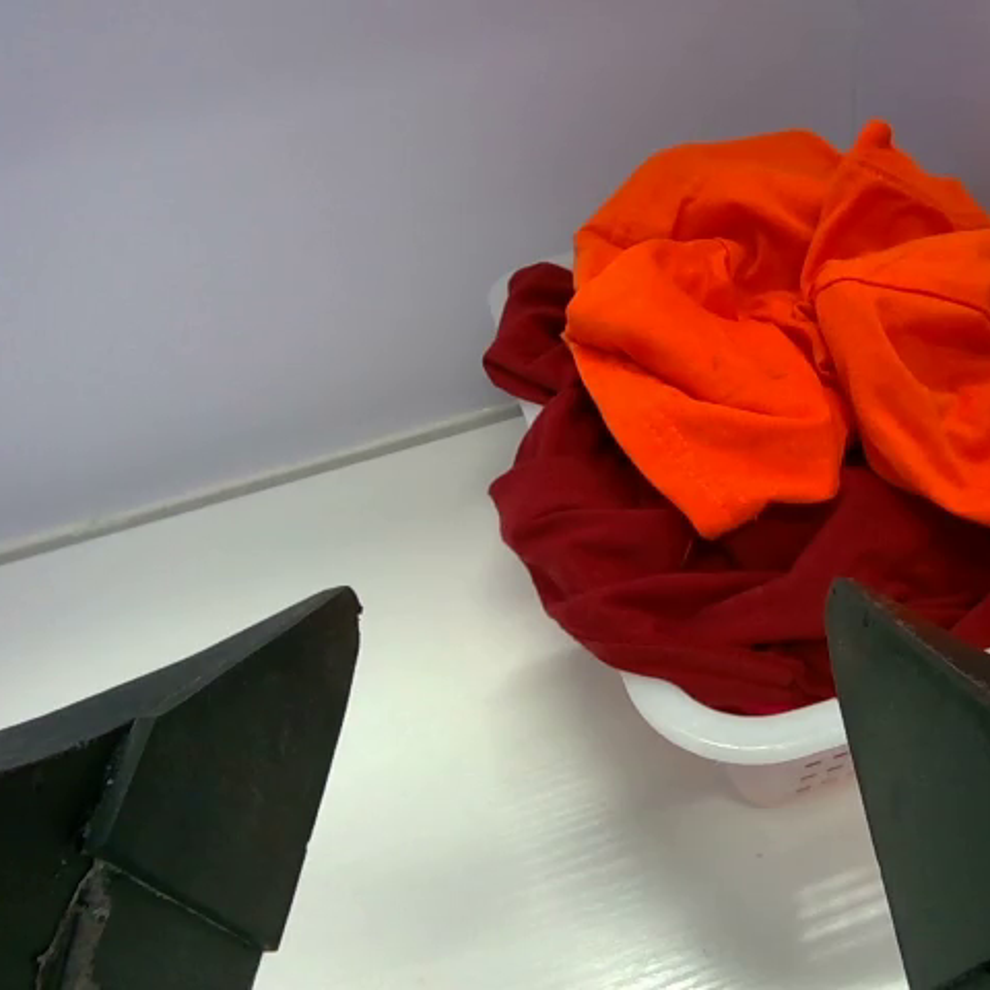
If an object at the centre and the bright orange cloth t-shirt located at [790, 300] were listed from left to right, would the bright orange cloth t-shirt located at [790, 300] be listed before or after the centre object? after
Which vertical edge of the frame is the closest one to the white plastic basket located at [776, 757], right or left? right
